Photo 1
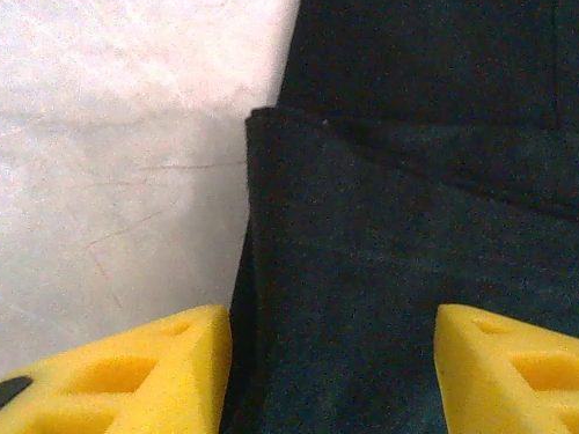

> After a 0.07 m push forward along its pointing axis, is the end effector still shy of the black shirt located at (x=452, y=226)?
nope
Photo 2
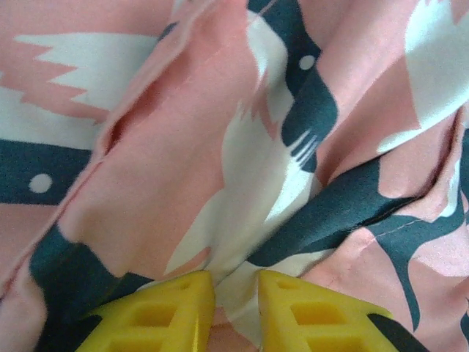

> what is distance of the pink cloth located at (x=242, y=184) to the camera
0.077 m
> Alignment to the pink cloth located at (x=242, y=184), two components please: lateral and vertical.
right 0.003 m, then up 0.037 m
